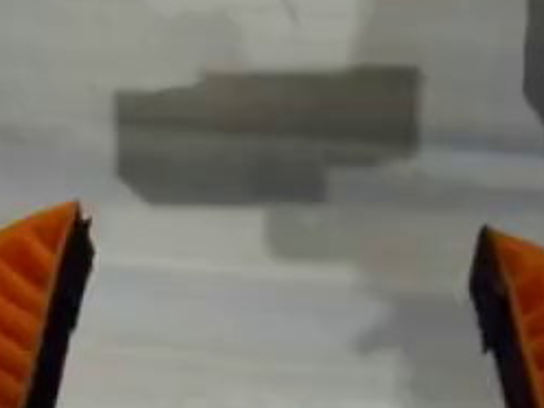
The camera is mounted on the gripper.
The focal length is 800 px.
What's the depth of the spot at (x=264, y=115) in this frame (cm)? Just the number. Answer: 29.1
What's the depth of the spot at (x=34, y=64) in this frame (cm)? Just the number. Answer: 28.5
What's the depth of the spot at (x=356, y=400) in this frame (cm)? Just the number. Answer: 34.2
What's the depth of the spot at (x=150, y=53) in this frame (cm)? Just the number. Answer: 28.3
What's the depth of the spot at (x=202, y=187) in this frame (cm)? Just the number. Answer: 30.4
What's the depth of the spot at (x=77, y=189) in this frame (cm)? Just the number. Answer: 30.5
